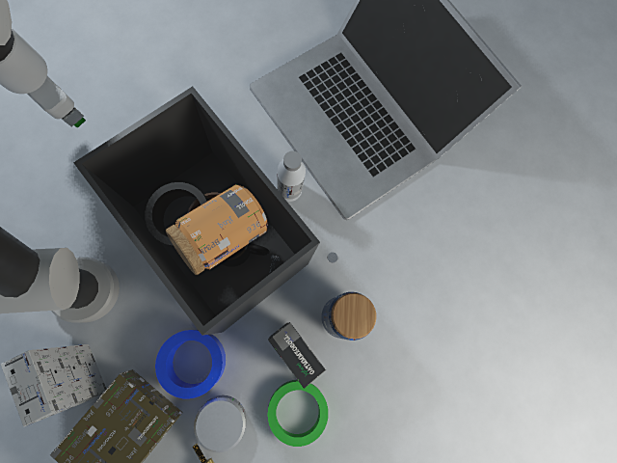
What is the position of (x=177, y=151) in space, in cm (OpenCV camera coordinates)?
(-23.0, -14.0, 72.9)

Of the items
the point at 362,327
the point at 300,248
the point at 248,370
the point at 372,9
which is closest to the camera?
the point at 362,327

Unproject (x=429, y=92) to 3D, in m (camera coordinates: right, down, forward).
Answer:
(0.232, -0.267, 0.794)

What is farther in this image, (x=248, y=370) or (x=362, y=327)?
(x=248, y=370)

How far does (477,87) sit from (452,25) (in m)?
0.112

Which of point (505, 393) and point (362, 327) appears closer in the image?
point (362, 327)

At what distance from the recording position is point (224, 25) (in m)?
0.892

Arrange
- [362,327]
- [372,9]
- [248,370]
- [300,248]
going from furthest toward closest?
[372,9]
[248,370]
[300,248]
[362,327]

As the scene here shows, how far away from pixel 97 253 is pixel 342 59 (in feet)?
2.053

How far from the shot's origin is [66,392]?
0.592 meters

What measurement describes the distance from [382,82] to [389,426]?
0.671 metres

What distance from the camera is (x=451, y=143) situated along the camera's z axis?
2.646 feet

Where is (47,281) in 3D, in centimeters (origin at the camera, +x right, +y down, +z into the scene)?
(-33.7, 6.4, 53.6)

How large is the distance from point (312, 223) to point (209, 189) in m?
0.211

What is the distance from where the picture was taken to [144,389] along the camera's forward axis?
68.2cm

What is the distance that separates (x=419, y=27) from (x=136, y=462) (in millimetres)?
871

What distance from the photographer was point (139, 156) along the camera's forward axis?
0.659 metres

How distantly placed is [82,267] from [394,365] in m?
0.585

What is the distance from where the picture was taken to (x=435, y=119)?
0.810 meters

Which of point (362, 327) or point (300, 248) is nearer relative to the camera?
point (362, 327)

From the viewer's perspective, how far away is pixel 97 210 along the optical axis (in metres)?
0.784

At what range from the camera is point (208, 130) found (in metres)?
0.699

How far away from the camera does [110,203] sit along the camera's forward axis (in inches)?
22.35
